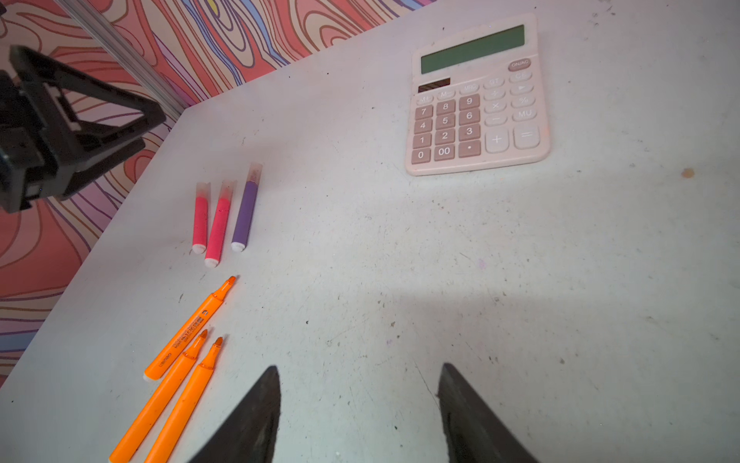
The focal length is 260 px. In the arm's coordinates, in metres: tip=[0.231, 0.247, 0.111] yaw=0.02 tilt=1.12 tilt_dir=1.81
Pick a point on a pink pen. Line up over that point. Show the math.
Pink pen: pixel (227, 187)
Where the gripper would land: (415, 397)
Error right in the image ≈ -0.236 m
Error up in the image ≈ 0.254 m
Image right, in the arm's axes = (cos(yaw), sin(yaw)) = (cos(0.02), sin(0.02)) = (1.000, 0.020)
Image up, in the arm's axes = (-sin(yaw), cos(yaw)) = (-0.020, 1.000)
Move = error right × image right + error up × image up = -0.236 × (1.000, 0.020) + 0.254 × (-0.020, 1.000) = (-0.241, 0.249) m
Target = tip + move = (0.231, 0.247) + (-0.241, 0.249) = (-0.010, 0.496) m
Length of the move = √((-0.241)² + 0.249²) = 0.347 m
Lined up already (within 0.02 m)? 0.347 ≥ 0.02, so no
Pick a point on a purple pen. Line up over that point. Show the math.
Purple pen: pixel (255, 169)
Where the gripper would land: (415, 397)
Error right in the image ≈ -0.190 m
Error up in the image ≈ 0.269 m
Image right, in the arm's axes = (cos(yaw), sin(yaw)) = (cos(0.02), sin(0.02)) = (1.000, 0.020)
Image up, in the arm's axes = (-sin(yaw), cos(yaw)) = (-0.020, 1.000)
Move = error right × image right + error up × image up = -0.190 × (1.000, 0.020) + 0.269 × (-0.020, 1.000) = (-0.195, 0.265) m
Target = tip + move = (0.231, 0.247) + (-0.195, 0.265) = (0.036, 0.512) m
Length of the move = √((-0.195)² + 0.265²) = 0.329 m
Lined up already (within 0.02 m)? 0.329 ≥ 0.02, so no
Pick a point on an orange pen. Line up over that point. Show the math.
Orange pen: pixel (155, 370)
Where the gripper would land: (415, 397)
Error right in the image ≈ -0.255 m
Error up in the image ≈ 0.030 m
Image right, in the arm's axes = (cos(yaw), sin(yaw)) = (cos(0.02), sin(0.02)) = (1.000, 0.020)
Image up, in the arm's axes = (-sin(yaw), cos(yaw)) = (-0.020, 1.000)
Move = error right × image right + error up × image up = -0.255 × (1.000, 0.020) + 0.030 × (-0.020, 1.000) = (-0.256, 0.025) m
Target = tip + move = (0.231, 0.247) + (-0.256, 0.025) = (-0.025, 0.272) m
Length of the move = √((-0.256)² + 0.025²) = 0.257 m
Lined up already (within 0.02 m)? 0.257 ≥ 0.02, so no
